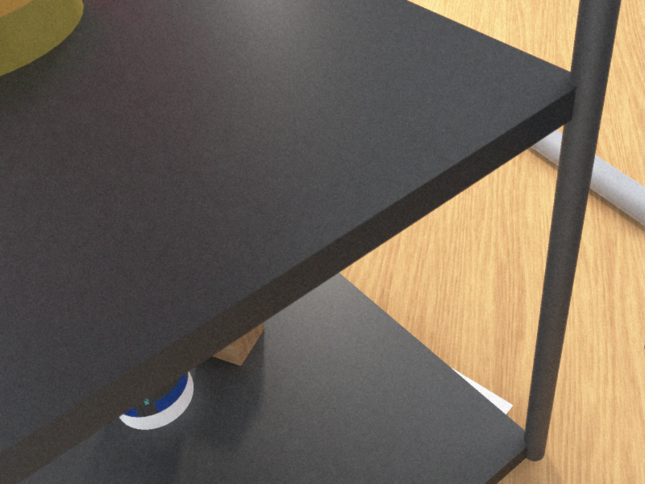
<question>The spot at (125, 259) or the spot at (425, 38): which one is farther away from the camera?</question>
<answer>the spot at (425, 38)</answer>
<question>Can you estimate how far the spot at (125, 259) is from the spot at (613, 173) (cm)? No need to be exact.</question>
<answer>47 cm</answer>
<question>Roughly how far is the spot at (401, 448) from the spot at (277, 385) in the actual scene (cm)? No need to be exact.</question>
<answer>10 cm</answer>
